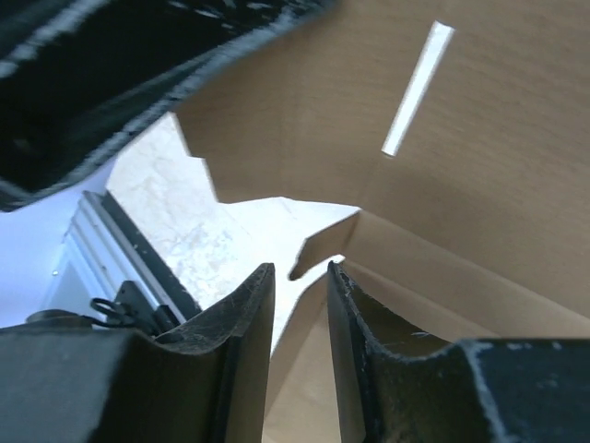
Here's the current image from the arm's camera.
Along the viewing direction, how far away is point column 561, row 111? 87 millimeters
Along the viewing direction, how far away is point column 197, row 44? 74 millimeters
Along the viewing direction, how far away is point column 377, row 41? 89 millimeters
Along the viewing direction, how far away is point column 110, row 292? 483 millimeters
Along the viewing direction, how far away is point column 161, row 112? 79 millimeters
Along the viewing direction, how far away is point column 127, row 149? 508 millimeters
